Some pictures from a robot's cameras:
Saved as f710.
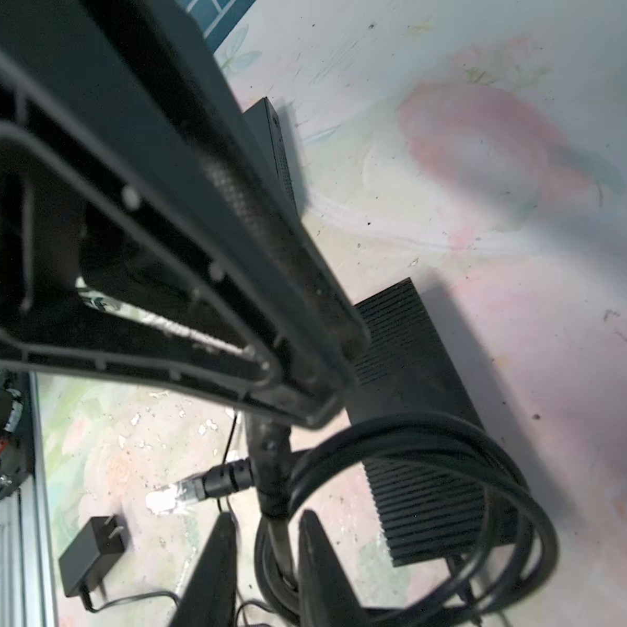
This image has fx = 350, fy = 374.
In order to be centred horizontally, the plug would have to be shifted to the right.
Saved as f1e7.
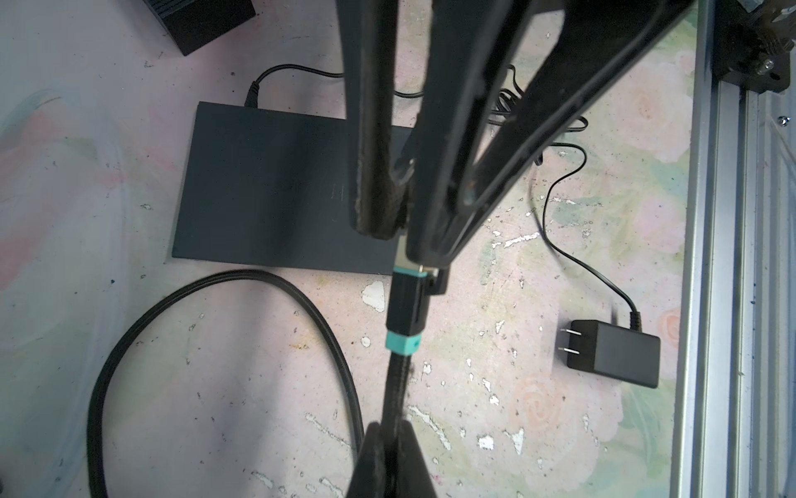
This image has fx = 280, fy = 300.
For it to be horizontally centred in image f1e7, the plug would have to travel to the left.
